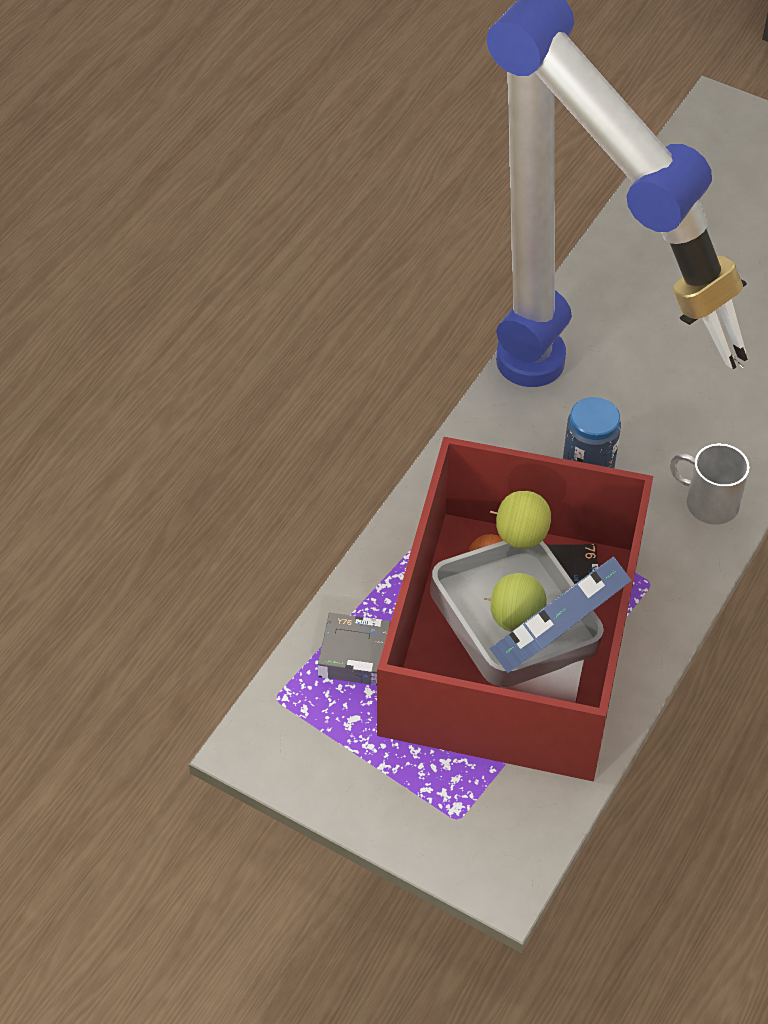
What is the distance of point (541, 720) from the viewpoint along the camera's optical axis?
253.5 centimetres

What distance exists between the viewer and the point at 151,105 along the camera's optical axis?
4341 mm

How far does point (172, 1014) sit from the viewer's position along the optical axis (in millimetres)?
3071

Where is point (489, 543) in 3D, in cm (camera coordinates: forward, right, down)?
(277.7, 15.0, 4.5)

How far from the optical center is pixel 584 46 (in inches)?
175.92

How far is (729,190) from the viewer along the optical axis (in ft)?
10.859

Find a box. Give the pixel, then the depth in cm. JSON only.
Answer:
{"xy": [560, 615], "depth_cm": 251.3}

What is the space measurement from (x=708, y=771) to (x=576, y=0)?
2.051 metres

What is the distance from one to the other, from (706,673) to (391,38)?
1.800m

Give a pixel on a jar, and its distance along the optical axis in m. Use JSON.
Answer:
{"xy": [593, 432], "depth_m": 2.828}

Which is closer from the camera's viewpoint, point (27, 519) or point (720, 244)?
point (720, 244)

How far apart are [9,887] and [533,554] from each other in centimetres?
108.9

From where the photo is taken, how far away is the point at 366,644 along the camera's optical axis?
2714 millimetres

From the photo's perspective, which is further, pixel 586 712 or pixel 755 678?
pixel 755 678

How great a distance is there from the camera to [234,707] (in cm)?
269.4

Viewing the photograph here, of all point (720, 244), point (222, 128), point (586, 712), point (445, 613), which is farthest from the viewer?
point (222, 128)

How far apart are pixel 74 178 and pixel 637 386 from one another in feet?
5.419

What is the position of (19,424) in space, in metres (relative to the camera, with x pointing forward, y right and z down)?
(3.789, -0.707, -0.170)

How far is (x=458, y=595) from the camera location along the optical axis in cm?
269.8
